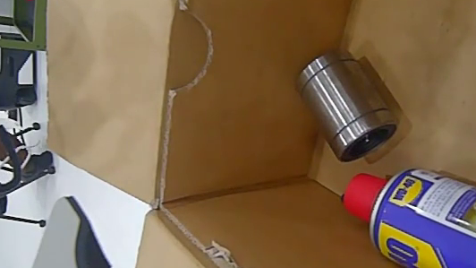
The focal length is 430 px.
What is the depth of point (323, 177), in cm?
39.7
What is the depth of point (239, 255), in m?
0.276
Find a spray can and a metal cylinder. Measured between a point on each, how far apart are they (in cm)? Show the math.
Spray can: pixel (438, 225), depth: about 24.9 cm
Metal cylinder: pixel (335, 87), depth: about 31.8 cm
Gap in the image plane: about 11.1 cm
Depth gap = 31.8 - 24.9 = 6.9 cm
Straight-line distance = sqrt(gap in the image plane^2 + depth gap^2) = sqrt(11.1^2 + 6.9^2) = 13.1 cm
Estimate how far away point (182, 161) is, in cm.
31.7
